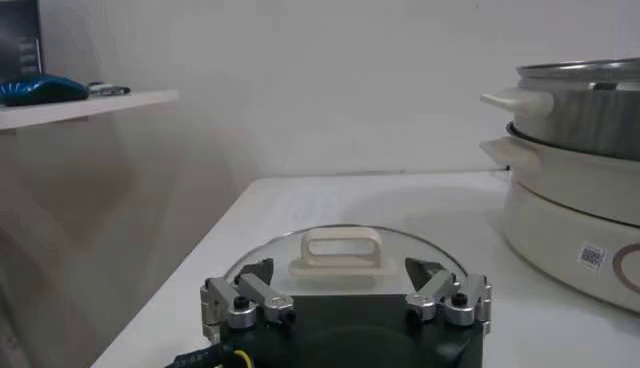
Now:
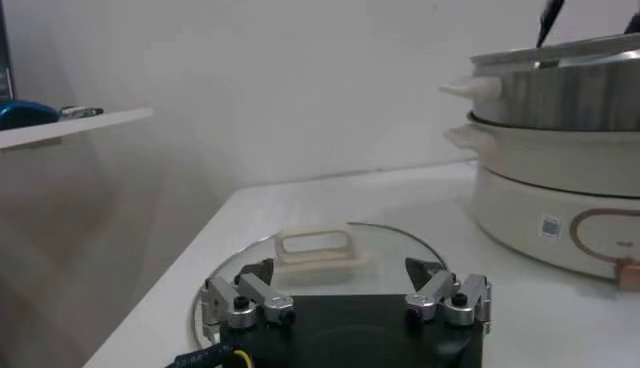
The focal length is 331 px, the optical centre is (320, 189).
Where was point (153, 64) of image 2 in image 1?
[182, 47]
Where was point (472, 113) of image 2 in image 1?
[512, 126]
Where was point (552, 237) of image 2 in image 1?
[592, 266]
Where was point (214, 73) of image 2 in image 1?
[243, 60]
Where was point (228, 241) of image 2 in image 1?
[247, 234]
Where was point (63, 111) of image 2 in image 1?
[90, 87]
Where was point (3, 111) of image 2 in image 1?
[35, 86]
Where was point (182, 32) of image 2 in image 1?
[214, 16]
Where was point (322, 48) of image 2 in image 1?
[355, 43]
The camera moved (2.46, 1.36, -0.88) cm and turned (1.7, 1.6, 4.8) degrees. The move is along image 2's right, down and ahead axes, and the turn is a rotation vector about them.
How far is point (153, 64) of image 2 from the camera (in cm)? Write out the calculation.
In image 1: (182, 47)
Lens distortion: small
Without the rotation = (182, 47) rotated by (-1.7, -1.6, -4.8) degrees = (162, 69)
Shift in x = 162 - 153 = 9 px, too small to triangulate
Depth ~ 71.3 cm
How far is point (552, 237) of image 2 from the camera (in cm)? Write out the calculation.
In image 1: (592, 266)
Lens distortion: small
Without the rotation = (592, 266) rotated by (-1.7, -1.6, -4.8) degrees = (584, 252)
Shift in x = 584 - 552 = 32 px
Pixels from centre = 584 - 320 = 264 px
Depth = (focal length * move right - pixels from centre * move ahead) / shift = (331 * 2.46 - 264 * (-0.88)) / 32 = (814.26 - (-232.32)) / 32 = 1046.58 / 32 = 32.7 cm
